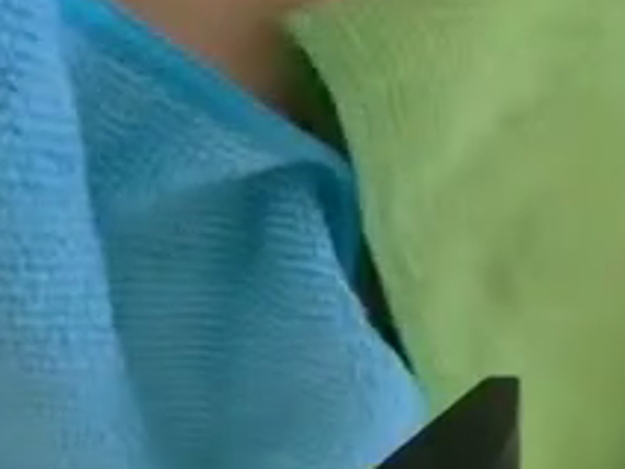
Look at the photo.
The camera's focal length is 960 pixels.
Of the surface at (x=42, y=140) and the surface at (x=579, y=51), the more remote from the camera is the surface at (x=579, y=51).
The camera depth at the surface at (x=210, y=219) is 6.3 inches.
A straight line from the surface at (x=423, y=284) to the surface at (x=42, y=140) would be 3.2 inches long.
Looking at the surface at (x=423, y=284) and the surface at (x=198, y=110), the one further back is the surface at (x=423, y=284).
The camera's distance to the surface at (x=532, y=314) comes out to 8.3 inches.
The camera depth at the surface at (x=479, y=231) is 7.7 inches.
